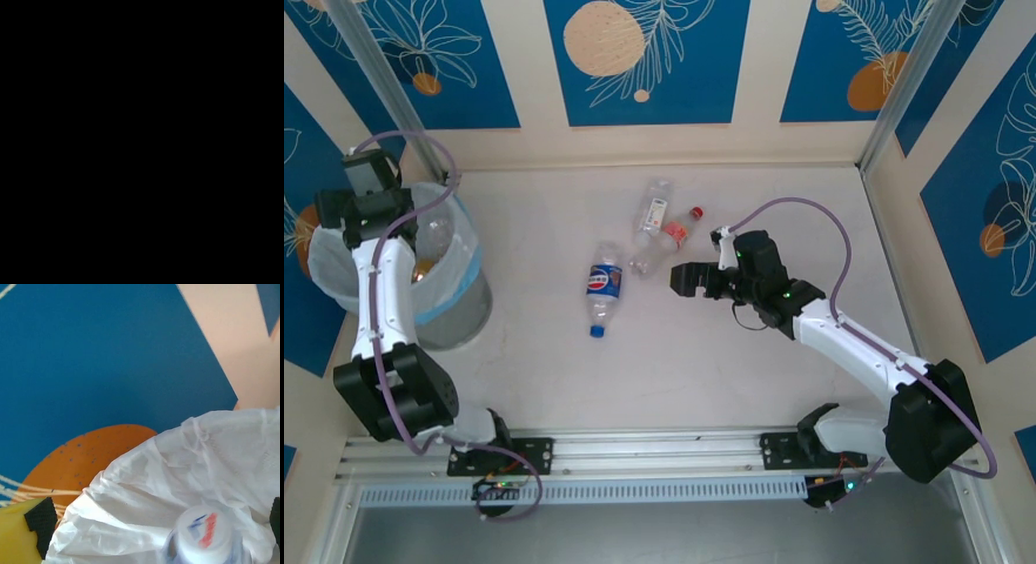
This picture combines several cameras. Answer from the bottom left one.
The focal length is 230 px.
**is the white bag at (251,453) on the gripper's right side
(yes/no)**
Yes

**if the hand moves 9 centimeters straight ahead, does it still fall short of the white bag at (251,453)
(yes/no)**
No

